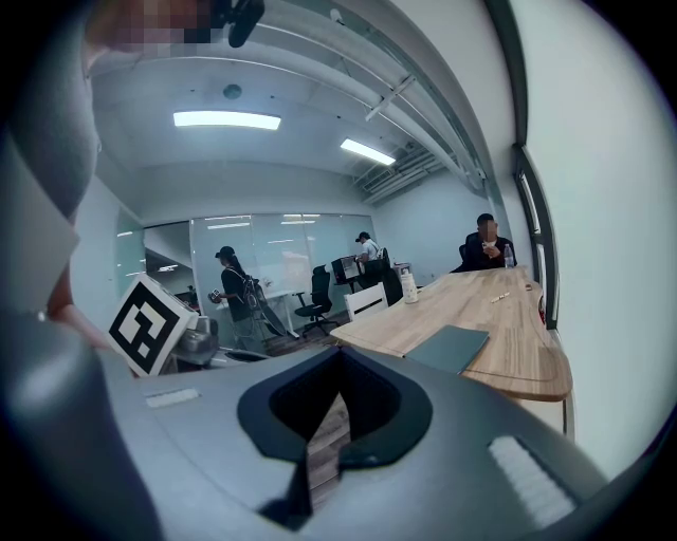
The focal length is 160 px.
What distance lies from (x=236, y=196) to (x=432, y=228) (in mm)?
4223

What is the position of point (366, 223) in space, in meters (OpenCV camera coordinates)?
(0.725, -1.298, 4.455)

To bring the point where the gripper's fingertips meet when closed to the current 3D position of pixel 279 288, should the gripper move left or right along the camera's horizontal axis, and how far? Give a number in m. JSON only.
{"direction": "left", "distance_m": 1.186}

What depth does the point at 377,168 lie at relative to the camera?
3.44 metres

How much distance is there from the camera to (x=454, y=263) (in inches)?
120.32

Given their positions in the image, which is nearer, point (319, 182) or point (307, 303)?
point (307, 303)

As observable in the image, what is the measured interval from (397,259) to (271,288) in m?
3.31

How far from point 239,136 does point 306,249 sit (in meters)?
2.46

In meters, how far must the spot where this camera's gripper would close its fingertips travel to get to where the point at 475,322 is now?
0.58

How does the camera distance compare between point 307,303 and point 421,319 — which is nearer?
point 421,319

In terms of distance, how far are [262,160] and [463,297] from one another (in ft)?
12.32

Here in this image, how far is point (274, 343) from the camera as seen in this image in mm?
2355

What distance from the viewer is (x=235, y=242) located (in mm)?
2572

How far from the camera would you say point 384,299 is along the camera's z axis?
1139 mm

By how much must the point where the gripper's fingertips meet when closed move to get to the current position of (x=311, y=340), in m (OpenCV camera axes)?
(-0.455, 1.070, 2.202)

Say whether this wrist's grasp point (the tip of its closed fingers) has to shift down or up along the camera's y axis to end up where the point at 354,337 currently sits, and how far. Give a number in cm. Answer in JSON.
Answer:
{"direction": "down", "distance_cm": 21.5}

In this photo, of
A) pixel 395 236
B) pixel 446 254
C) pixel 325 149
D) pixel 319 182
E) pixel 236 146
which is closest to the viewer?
pixel 236 146

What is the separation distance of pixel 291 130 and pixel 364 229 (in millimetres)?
2984

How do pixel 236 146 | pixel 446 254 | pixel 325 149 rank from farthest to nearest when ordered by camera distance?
pixel 446 254 → pixel 325 149 → pixel 236 146

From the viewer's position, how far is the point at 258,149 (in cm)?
232.1

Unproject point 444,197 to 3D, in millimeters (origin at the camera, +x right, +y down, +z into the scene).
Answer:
(2258, -1561, 2945)

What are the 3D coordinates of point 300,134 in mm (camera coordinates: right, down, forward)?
(-692, -2292, 2203)

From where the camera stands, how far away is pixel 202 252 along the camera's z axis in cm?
223.3

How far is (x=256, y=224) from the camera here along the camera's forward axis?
9.208 feet

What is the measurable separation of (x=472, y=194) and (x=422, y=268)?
2.03m

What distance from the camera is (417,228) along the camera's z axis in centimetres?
366.2

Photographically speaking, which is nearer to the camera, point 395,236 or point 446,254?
point 446,254
